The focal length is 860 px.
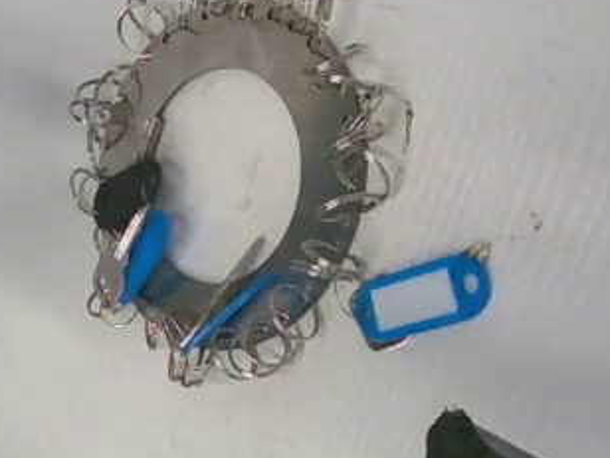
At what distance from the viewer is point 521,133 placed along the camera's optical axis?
278 millimetres

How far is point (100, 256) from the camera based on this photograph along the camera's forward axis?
0.39 metres

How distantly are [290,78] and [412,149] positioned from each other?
0.06 meters

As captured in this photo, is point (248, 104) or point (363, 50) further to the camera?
point (248, 104)

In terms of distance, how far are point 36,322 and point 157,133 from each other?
124mm

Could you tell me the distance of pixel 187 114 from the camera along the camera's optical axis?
0.36 metres

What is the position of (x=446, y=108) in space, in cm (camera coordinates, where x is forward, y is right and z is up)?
(29.3, 4.4, 3.8)

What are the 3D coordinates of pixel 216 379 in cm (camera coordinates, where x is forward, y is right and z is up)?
(34.5, -3.6, -6.1)

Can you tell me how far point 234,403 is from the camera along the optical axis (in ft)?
1.11

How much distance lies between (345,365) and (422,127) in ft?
0.28

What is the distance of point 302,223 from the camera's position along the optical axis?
1.053ft

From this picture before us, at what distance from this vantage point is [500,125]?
0.28 metres

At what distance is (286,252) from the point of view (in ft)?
1.06

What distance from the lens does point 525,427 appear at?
0.27 meters

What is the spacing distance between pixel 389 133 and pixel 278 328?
82mm

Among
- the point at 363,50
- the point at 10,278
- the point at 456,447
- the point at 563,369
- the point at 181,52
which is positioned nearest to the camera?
the point at 456,447

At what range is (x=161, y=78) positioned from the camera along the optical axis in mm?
369

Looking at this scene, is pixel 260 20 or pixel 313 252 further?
pixel 260 20

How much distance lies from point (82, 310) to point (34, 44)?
13.7cm

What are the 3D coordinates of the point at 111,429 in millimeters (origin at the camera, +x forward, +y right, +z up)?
(382, -90, -92)

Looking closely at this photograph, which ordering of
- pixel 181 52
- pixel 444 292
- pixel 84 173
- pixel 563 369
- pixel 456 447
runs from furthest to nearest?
pixel 84 173 → pixel 181 52 → pixel 444 292 → pixel 563 369 → pixel 456 447

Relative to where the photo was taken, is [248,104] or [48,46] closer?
[248,104]

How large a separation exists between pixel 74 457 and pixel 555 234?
25.0 centimetres
